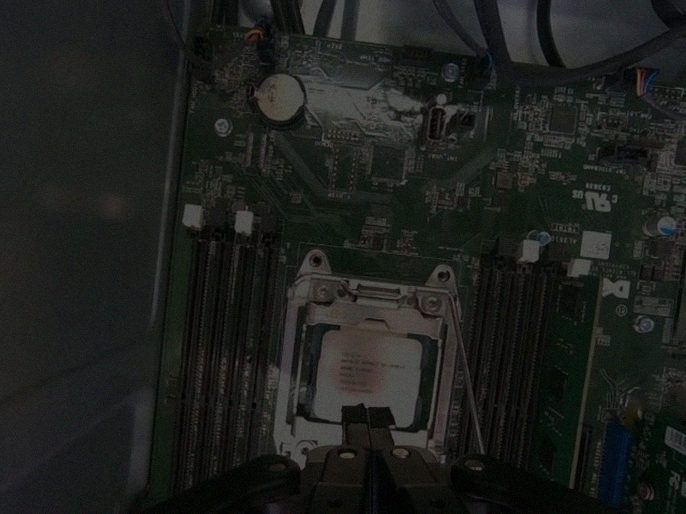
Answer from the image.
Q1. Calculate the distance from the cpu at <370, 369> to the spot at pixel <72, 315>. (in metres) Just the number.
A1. 0.112

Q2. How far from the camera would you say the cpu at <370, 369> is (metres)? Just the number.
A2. 0.181

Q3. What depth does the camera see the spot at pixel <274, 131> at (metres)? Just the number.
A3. 0.185

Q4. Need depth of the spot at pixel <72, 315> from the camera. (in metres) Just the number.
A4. 0.124

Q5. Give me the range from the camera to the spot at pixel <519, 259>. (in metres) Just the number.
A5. 0.171

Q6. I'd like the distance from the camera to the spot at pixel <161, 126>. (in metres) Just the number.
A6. 0.168

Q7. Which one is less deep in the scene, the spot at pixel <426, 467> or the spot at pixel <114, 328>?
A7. spot at pixel <426, 467>

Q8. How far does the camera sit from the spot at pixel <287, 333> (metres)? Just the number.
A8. 0.186

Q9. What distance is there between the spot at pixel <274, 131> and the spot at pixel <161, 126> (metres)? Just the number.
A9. 0.046

